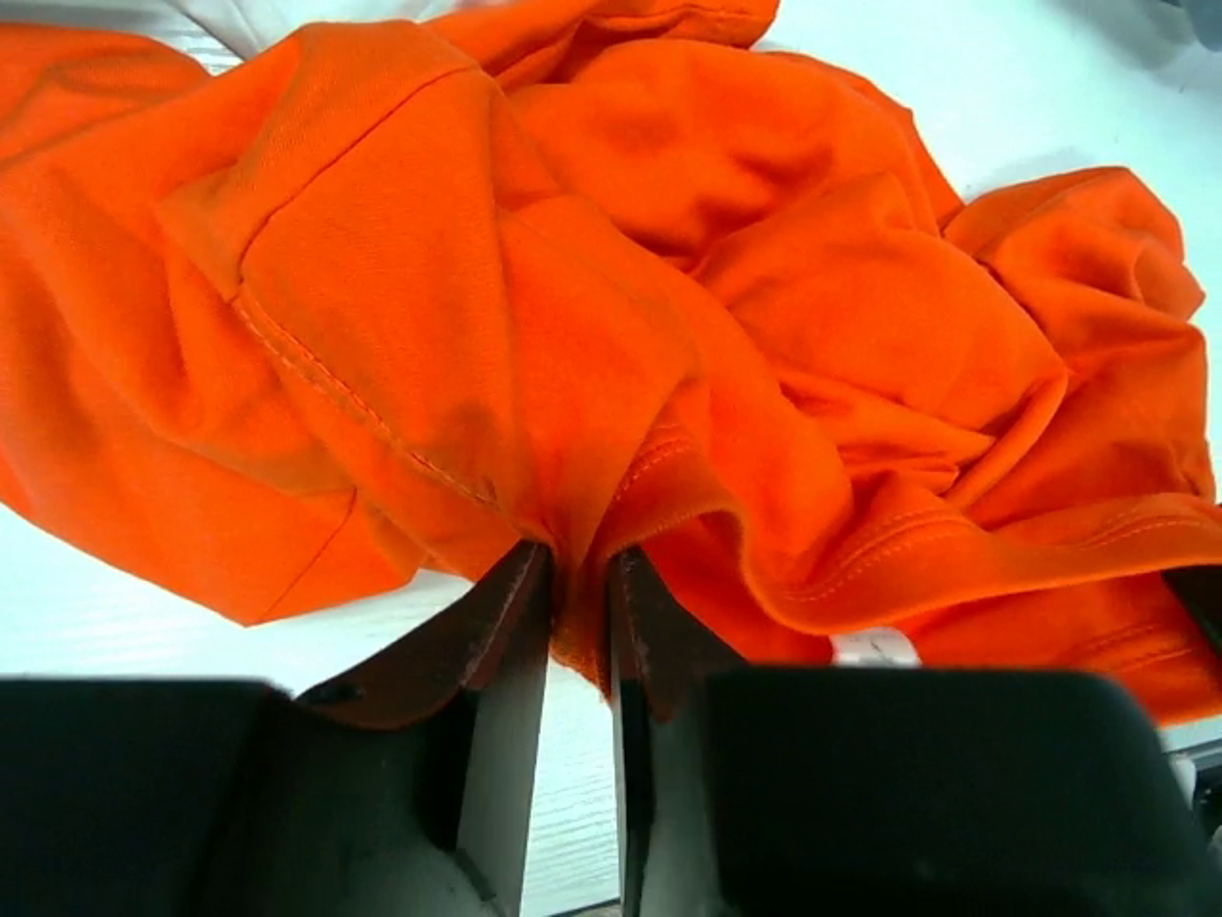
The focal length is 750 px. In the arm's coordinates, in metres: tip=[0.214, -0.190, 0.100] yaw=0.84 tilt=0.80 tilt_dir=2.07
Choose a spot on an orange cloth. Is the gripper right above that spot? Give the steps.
Orange cloth: pixel (592, 277)
Where the gripper would land: (575, 554)
Gap right in the image ≈ 0.004 m
Gap up in the image ≈ 0.055 m
Image right, in the arm's axes = (cos(yaw), sin(yaw)) = (cos(0.84), sin(0.84)) = (0.667, 0.745)
Image up, in the arm's axes = (-sin(yaw), cos(yaw)) = (-0.745, 0.667)
Move = gap right · image right + gap up · image up = 0.004 · (0.667, 0.745) + 0.055 · (-0.745, 0.667) = (-0.038, 0.040) m
New position = tip + move = (0.214, -0.190) + (-0.038, 0.040) = (0.176, -0.150) m
Distance to move = √((-0.038)² + 0.040²) = 0.055 m
Lined up (within 0.02 m)? 0.055 ≥ 0.02, so no
